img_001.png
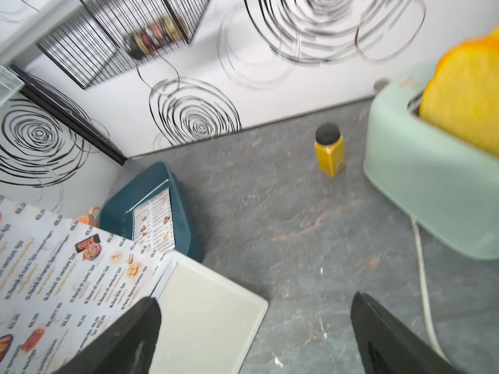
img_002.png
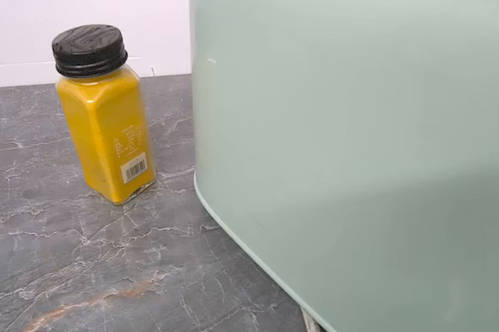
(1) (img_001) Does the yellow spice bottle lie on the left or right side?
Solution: Right.
